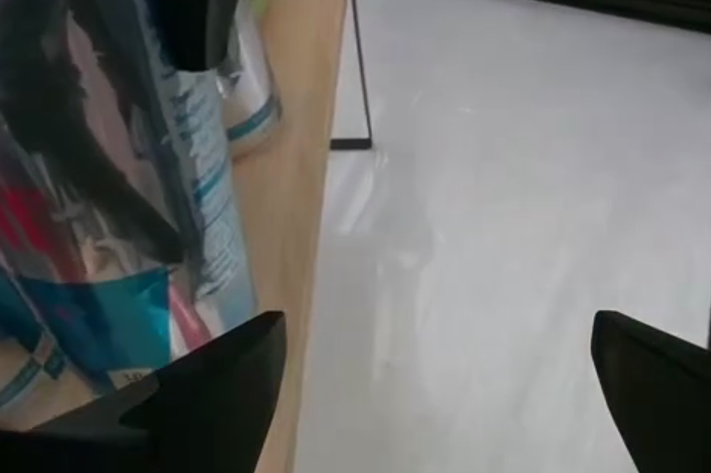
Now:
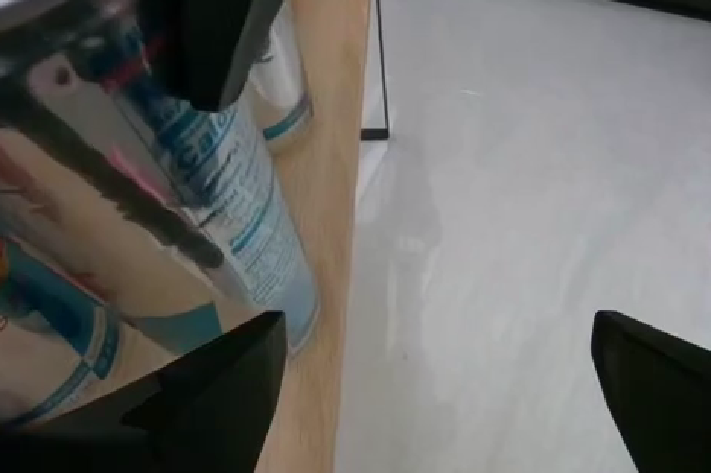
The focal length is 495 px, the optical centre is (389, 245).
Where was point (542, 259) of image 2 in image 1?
[526, 266]
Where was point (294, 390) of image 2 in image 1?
hidden
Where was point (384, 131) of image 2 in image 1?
[366, 141]
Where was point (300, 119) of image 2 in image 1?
[266, 121]
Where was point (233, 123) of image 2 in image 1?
moved
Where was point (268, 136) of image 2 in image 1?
[231, 135]
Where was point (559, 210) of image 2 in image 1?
[543, 217]
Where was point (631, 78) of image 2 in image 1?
[614, 87]
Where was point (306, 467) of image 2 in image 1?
[261, 469]
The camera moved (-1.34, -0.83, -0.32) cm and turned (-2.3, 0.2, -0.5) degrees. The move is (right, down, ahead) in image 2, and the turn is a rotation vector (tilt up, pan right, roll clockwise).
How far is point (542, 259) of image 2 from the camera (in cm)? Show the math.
Match in image 1: (526, 266)
Lens distortion: small
Corrected for the turn = (526, 266) rotated by (2.3, -0.2, 0.5) degrees = (524, 247)
Parallax in x = 524 - 542 = -18 px
Pixels from centre = 524 - 389 = 135 px
Depth = (focal length * move right - pixels from centre * move ahead) / parallax = (495 * (-1.34) - 135 * (-0.32)) / (-18) = (-663.3 - (-43.2)) / (-18) = -620.1 / (-18) = 34.5 cm
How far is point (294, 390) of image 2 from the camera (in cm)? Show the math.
Match in image 1: hidden, so can't triangulate
Estimated depth: about 16.4 cm
